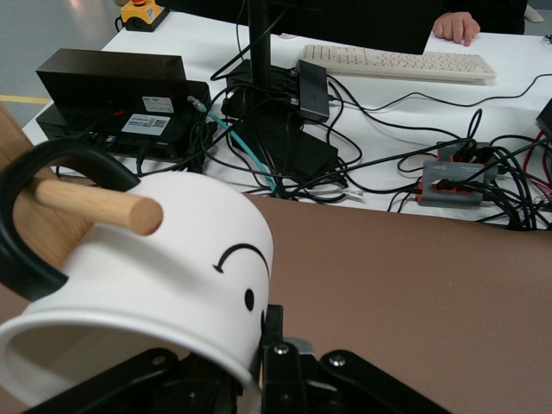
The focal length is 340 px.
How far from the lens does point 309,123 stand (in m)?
0.659

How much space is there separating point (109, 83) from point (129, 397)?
0.581 meters

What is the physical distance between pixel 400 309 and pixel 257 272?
13.08 inches

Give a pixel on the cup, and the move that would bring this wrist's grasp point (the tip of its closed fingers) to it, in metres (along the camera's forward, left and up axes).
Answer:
[147,260], offset (-0.052, 0.034, 0.046)

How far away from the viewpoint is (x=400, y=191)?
534mm

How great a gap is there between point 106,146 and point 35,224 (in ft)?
1.692

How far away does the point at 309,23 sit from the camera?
0.569 metres

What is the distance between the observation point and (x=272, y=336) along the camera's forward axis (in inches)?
5.17

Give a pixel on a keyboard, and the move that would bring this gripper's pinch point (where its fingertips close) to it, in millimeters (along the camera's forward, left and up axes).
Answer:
(397, 63), offset (601, -283, 402)

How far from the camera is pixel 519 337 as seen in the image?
39.3cm

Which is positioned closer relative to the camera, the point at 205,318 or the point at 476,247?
the point at 205,318

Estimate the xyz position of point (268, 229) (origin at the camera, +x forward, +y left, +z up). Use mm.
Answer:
(165, 5, -9)

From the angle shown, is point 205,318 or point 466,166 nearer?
point 205,318

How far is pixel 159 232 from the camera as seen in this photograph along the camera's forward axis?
0.120 meters

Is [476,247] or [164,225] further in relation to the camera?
[476,247]

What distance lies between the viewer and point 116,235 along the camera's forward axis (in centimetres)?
11.8

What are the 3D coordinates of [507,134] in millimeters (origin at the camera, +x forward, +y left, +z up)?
(649, -449, 148)

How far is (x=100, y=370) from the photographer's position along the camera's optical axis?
15.8 centimetres

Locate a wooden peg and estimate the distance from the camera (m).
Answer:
(99,206), 0.093 m

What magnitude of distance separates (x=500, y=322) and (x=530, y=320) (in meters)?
0.037
